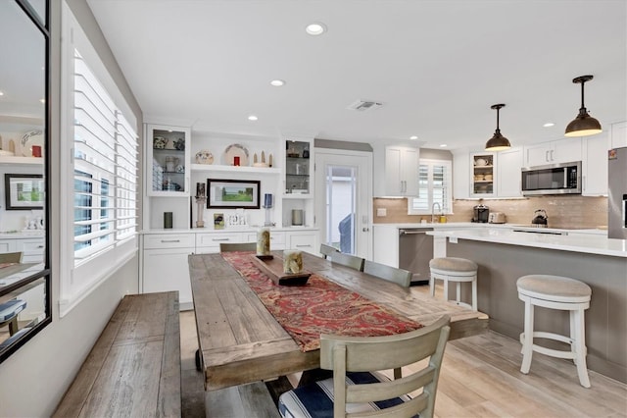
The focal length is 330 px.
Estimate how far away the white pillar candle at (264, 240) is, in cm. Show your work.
Opposite edges: (263, 227), (263, 255)
True size ≈ 23.3 cm
Apparent size = 255 − 227 = 28 px
Depth = focal length × true size ÷ apparent size = 330 × 23.3 ÷ 28 = 274.6 cm
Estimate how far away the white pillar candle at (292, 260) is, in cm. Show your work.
Opposite edges: (292, 250), (292, 274)
True size ≈ 14.0 cm
Apparent size = 274 − 250 = 24 px
Depth = focal length × true size ÷ apparent size = 330 × 14.0 ÷ 24 = 192.5 cm
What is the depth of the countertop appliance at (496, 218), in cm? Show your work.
Opposite edges: (488, 218), (506, 218)
True size ≈ 34.0 cm
Apparent size = 506 − 488 = 18 px
Depth = focal length × true size ÷ apparent size = 330 × 34.0 ÷ 18 = 623.3 cm
